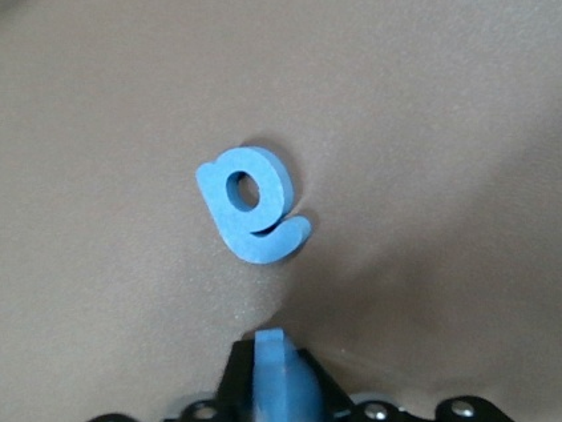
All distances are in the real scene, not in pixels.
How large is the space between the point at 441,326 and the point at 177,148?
0.300 feet

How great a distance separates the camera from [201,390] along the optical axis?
170 millimetres

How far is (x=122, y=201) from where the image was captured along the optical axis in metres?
0.166

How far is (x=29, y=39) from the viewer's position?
166 millimetres

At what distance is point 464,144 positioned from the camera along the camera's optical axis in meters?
0.126

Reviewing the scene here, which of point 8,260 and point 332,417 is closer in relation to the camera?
point 332,417

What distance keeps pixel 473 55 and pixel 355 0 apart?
33 millimetres

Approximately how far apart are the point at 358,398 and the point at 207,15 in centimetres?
11.8

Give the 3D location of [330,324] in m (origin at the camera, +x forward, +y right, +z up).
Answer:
(0.149, 0.014, -0.032)

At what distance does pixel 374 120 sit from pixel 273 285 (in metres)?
0.057

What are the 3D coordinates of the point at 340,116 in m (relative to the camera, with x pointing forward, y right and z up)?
(0.136, 0.016, 0.025)

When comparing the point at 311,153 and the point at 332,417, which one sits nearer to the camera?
the point at 332,417

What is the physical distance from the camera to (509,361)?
133 millimetres

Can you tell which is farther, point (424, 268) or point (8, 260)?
point (8, 260)

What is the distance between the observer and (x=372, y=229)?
13.9 centimetres

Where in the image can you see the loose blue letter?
[249,207]

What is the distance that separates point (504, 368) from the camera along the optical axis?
13.4 cm

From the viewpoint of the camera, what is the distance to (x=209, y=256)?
159 mm
